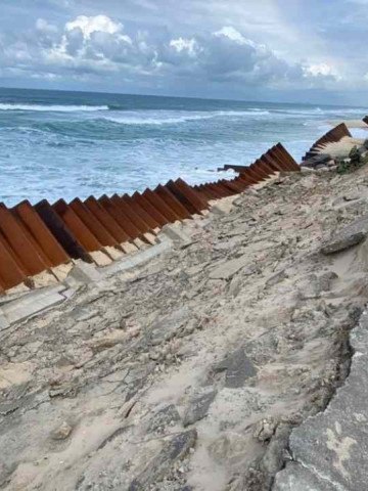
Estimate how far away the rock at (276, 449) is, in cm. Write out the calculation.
Edges: (287, 423), (268, 474)
Actual size ≈ 20.5 cm
Size in the image = √((287 − 268)² + (474 − 423)²) = 54 px
Focal length ≈ 450 px
Distance = focal length × actual size / size in the image = 450 × 20.5 / 54 = 170.8 cm
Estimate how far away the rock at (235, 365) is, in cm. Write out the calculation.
Edges: (221, 382), (251, 359)
Actual size ≈ 21.7 cm
Size in the image = √((251 − 221)² + (382 − 359)²) = 38 px
Distance = focal length × actual size / size in the image = 450 × 21.7 / 38 = 257.0 cm
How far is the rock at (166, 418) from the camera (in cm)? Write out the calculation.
Edges: (147, 430), (179, 414)
Actual size ≈ 18.3 cm
Size in the image = √((179 − 147)² + (430 − 414)²) = 36 px
Distance = focal length × actual size / size in the image = 450 × 18.3 / 36 = 228.8 cm
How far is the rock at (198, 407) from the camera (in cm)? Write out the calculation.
Edges: (216, 389), (184, 425)
Actual size ≈ 24.3 cm
Size in the image = √((216 − 184)² + (425 − 389)²) = 48 px
Distance = focal length × actual size / size in the image = 450 × 24.3 / 48 = 227.8 cm
